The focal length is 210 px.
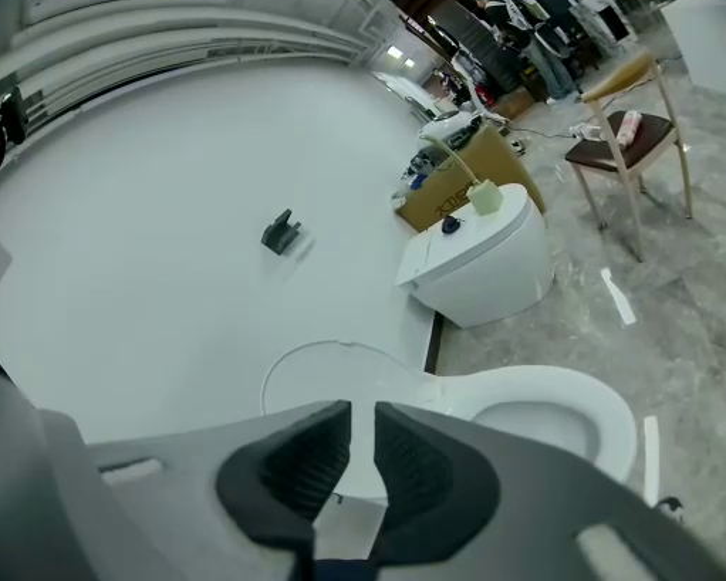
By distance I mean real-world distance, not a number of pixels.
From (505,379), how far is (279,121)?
5.956ft

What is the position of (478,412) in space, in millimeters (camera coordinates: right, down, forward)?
(283, 300, 449)

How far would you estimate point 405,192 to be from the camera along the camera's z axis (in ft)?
4.723

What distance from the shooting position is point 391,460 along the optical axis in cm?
9.0

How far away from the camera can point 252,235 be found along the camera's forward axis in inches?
33.35

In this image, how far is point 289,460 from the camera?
2.48 inches

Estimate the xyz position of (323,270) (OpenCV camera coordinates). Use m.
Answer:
(-0.185, -0.093, 0.988)

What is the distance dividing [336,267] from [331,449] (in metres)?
0.970

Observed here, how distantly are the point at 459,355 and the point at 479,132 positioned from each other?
49.50 inches

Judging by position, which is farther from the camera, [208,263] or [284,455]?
[208,263]

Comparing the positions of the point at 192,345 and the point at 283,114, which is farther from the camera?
the point at 283,114

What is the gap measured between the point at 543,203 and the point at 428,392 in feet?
4.703

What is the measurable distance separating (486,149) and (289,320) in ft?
4.468

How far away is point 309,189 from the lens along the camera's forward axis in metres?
1.124

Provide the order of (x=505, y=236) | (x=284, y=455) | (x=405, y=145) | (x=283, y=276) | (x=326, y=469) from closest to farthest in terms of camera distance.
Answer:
1. (x=284, y=455)
2. (x=326, y=469)
3. (x=505, y=236)
4. (x=283, y=276)
5. (x=405, y=145)

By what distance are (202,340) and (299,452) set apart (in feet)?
2.481

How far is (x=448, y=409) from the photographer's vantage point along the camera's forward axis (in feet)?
1.597

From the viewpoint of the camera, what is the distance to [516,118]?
235.0 centimetres

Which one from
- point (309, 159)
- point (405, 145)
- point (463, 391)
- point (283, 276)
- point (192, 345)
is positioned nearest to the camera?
point (463, 391)

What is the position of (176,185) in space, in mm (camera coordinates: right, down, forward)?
(-807, -460, 707)

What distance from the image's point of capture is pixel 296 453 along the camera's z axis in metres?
0.067

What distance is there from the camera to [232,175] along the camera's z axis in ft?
2.884
